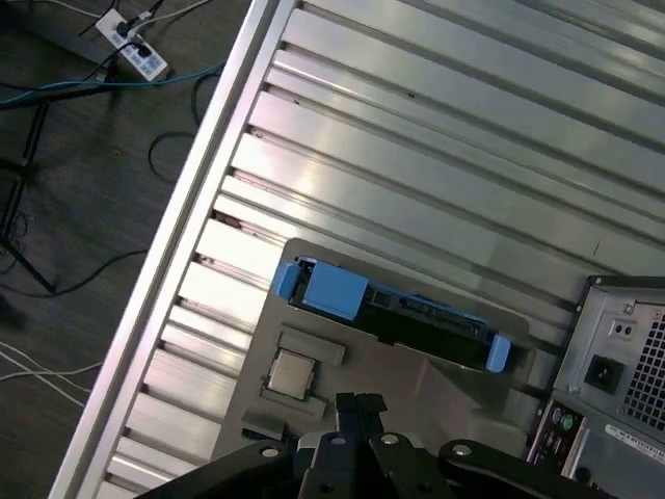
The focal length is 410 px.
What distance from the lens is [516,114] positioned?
1.185ft

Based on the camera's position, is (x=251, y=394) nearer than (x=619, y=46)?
Yes

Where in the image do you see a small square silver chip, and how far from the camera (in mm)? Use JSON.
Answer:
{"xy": [291, 374], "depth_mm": 334}

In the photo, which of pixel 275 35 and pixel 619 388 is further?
pixel 275 35

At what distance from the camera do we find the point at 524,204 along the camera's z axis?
0.358 meters

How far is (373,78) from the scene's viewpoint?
364mm

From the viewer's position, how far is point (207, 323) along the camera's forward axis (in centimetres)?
35.3

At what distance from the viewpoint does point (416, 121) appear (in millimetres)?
361

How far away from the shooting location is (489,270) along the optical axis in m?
0.356

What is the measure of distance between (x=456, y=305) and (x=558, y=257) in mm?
102

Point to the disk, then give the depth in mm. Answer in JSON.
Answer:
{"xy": [425, 317], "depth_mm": 198}

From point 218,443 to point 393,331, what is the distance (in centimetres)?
22.3

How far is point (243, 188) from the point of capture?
0.358 meters

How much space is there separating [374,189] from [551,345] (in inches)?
8.04

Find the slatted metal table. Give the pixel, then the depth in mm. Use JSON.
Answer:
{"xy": [436, 157], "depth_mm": 362}

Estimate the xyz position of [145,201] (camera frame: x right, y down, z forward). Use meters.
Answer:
(-0.536, -0.155, 1.197)

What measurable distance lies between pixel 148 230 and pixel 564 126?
3.653 ft

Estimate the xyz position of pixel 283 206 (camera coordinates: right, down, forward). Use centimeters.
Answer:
(-4.0, -4.1, 35.7)

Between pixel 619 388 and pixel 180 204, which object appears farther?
pixel 180 204

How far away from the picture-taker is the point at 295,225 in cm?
35.7
